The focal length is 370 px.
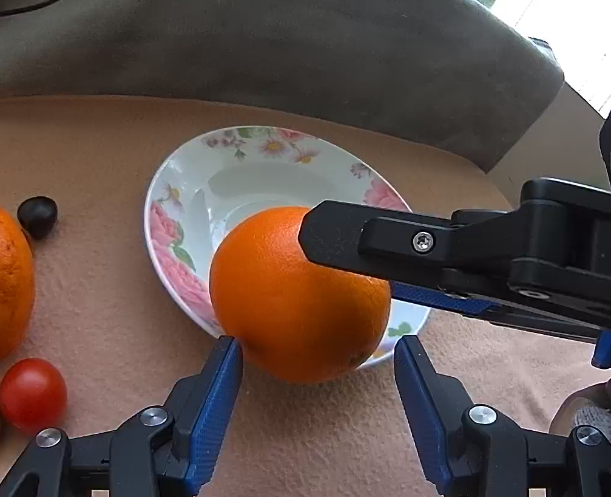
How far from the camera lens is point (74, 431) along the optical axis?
125 millimetres

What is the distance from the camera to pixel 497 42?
30.6 centimetres

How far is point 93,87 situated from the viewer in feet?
0.77

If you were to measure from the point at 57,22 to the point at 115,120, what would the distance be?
0.09m

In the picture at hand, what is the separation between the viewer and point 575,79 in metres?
1.38

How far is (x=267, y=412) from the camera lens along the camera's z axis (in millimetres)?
166

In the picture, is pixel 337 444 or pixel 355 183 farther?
pixel 355 183

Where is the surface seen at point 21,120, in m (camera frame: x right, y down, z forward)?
(-0.220, -0.097, 0.214)

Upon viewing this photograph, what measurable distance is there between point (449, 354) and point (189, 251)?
0.18m

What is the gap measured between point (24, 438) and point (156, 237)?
11.6cm

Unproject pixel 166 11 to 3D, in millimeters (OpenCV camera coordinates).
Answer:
(-97, -161, 206)

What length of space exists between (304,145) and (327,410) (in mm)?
188

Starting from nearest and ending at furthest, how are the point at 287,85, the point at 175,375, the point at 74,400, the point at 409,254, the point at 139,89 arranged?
1. the point at 409,254
2. the point at 74,400
3. the point at 175,375
4. the point at 139,89
5. the point at 287,85

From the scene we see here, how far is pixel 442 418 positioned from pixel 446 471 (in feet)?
0.04

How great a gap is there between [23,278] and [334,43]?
27.7 centimetres

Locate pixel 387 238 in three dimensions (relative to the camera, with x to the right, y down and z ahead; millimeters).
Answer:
(20, -2, 90)

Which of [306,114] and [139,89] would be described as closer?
[139,89]

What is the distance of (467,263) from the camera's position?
75mm

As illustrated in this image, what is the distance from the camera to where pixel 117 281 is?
181 millimetres

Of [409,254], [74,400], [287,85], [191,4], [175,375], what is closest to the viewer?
[409,254]

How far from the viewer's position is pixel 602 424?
8.1 centimetres

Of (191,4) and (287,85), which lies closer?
(191,4)

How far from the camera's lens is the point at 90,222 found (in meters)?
0.20
